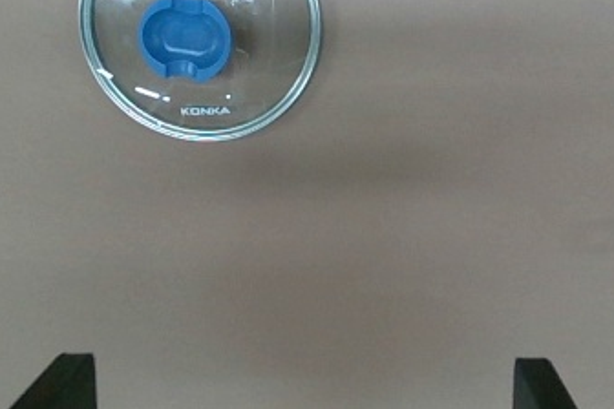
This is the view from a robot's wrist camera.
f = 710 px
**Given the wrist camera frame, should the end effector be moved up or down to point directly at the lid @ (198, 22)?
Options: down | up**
up

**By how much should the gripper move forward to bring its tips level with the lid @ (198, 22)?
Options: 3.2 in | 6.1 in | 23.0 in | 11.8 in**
11.8 in

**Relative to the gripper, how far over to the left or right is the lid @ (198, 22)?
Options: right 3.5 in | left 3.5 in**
left 3.5 in

